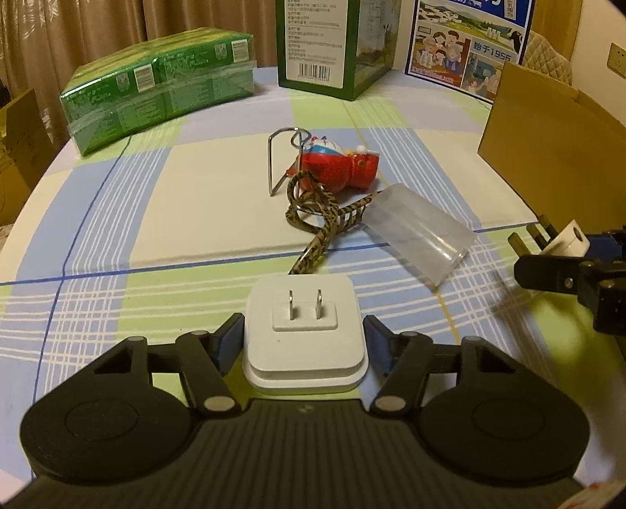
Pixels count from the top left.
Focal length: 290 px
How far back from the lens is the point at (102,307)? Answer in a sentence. Relative to the camera, the point at (102,307) sits at a depth of 6.6 in.
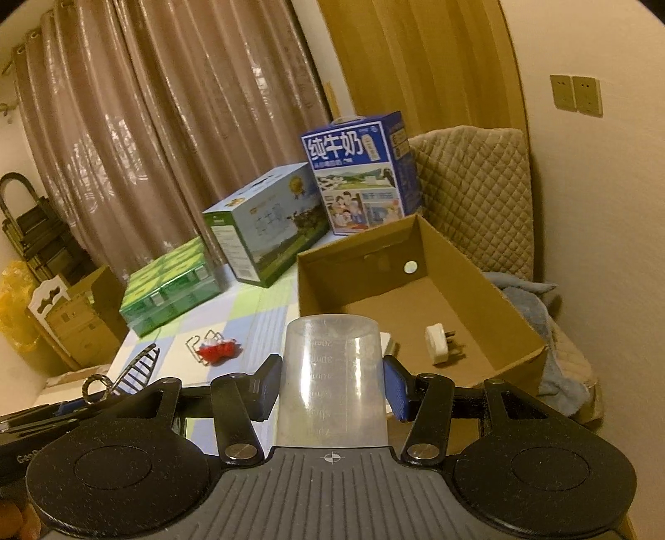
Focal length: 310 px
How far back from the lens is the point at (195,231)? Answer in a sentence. Relative to the camera, the point at (195,231) sits at a depth of 64.5 in.
